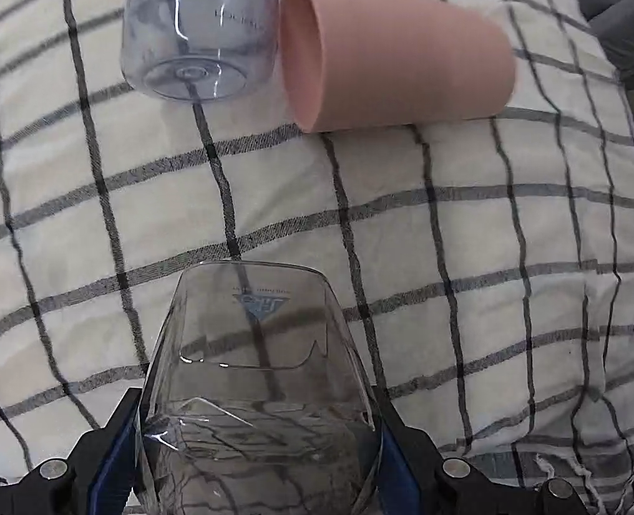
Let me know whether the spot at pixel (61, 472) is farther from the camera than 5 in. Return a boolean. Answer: False
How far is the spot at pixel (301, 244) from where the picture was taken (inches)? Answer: 7.7 in
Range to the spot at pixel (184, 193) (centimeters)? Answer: 18.5 cm
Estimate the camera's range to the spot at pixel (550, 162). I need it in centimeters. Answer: 22.3 cm
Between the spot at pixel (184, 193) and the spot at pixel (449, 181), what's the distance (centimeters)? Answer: 14.6 cm
